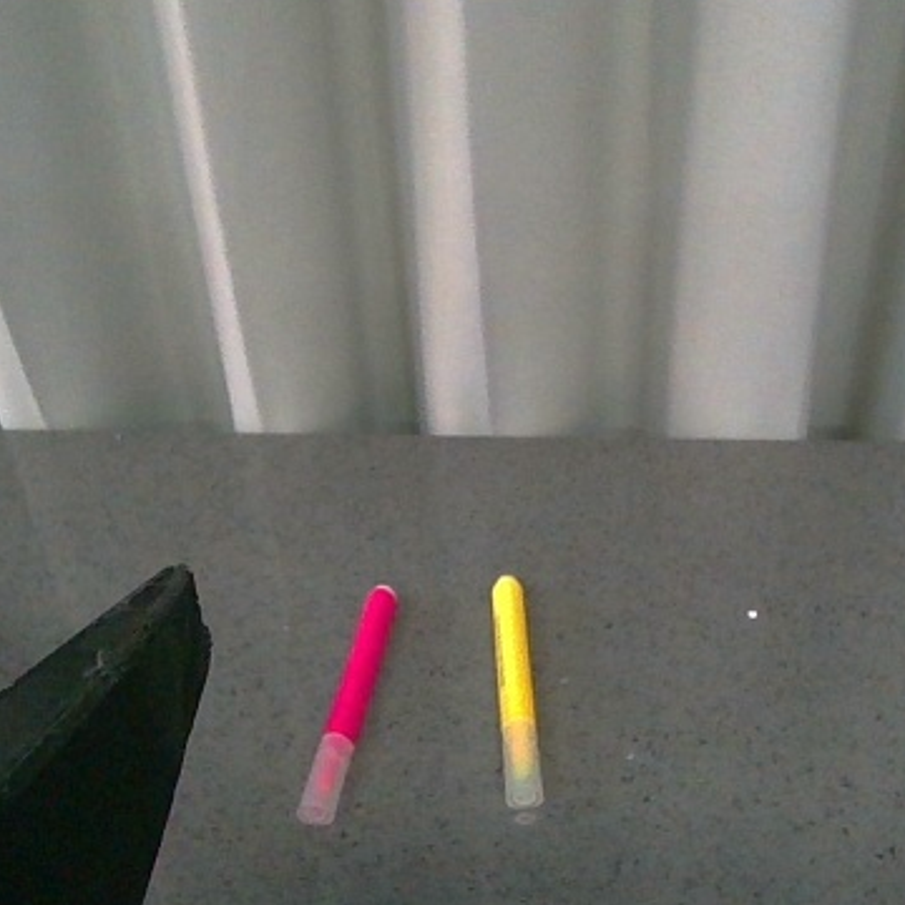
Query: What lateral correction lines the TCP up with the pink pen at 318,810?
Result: Left by 9.0 cm.
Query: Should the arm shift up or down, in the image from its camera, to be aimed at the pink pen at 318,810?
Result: Down.
